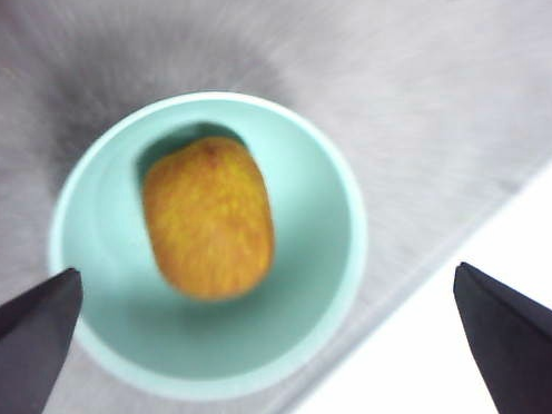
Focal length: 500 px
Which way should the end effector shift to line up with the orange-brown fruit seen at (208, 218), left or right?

Confirmed: left.

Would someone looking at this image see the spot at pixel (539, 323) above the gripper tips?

No.

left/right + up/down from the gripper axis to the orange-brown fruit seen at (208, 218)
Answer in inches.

It's 1.0 in left and 0.9 in down in the gripper's frame.

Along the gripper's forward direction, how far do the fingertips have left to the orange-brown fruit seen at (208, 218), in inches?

About 3.1 in.

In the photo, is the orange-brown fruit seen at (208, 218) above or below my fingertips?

The orange-brown fruit seen at (208, 218) appears above the fingertips in the photo.

